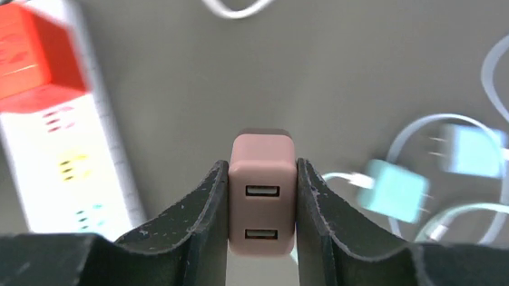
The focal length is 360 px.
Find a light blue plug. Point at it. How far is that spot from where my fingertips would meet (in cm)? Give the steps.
Where the fingertips would meet: at (265, 167), depth ≈ 14.9 cm
Light blue plug: at (397, 193), depth ≈ 29.3 cm
Forward = object depth - fingertip depth = 29.3 - 14.9 = 14.4 cm
Right of the fingertips ≈ 10.6 cm
Down from the fingertips ≈ 4.2 cm
Total distance = sqrt(forward^2 + right^2 + down^2) = sqrt(14.4^2 + 10.6^2 + 4.2^2) = 18.4 cm
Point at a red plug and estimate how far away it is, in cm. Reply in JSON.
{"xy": [33, 74], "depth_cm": 23.0}
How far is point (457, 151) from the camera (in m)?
0.302
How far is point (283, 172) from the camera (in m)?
0.125
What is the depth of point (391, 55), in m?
0.327
